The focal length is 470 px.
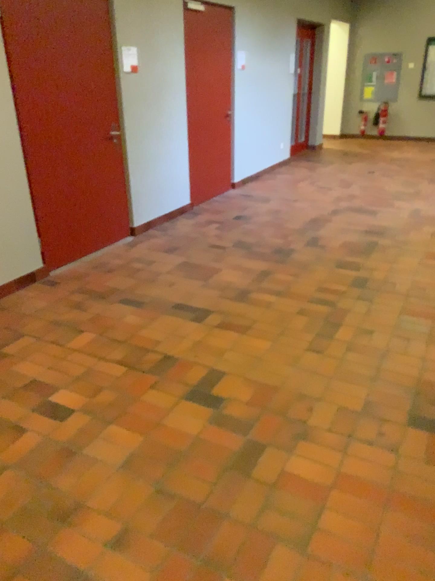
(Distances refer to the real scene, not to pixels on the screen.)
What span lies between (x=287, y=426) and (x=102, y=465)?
0.84 metres

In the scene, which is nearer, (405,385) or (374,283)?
(405,385)

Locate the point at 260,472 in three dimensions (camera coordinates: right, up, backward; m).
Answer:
(0.18, -0.77, -1.94)

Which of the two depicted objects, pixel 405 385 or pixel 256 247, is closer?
pixel 405 385

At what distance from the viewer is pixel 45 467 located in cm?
199

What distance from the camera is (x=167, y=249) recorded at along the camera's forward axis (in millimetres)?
4453

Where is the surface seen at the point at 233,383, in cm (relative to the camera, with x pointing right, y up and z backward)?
(9, -53, -252)

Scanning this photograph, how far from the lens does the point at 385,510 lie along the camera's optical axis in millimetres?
1764

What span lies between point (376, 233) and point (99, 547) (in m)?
3.94

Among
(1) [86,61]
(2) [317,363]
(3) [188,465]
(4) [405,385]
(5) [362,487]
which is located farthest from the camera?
(1) [86,61]

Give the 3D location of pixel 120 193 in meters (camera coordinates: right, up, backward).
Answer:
(-0.94, 0.89, -4.61)

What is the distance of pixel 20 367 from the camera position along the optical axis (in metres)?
2.68

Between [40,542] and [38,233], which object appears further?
[38,233]

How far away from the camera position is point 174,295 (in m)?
3.53

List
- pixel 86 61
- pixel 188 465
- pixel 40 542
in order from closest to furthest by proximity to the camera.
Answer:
pixel 40 542 < pixel 188 465 < pixel 86 61

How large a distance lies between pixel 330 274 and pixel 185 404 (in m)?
1.93

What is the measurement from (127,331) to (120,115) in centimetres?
236

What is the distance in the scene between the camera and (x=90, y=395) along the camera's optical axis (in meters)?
2.44

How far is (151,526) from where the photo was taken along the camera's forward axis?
1.72 meters

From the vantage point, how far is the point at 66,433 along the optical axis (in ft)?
7.15

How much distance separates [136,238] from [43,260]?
118cm

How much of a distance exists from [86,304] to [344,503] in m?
2.27

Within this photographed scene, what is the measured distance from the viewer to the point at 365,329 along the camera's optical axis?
3.01 meters
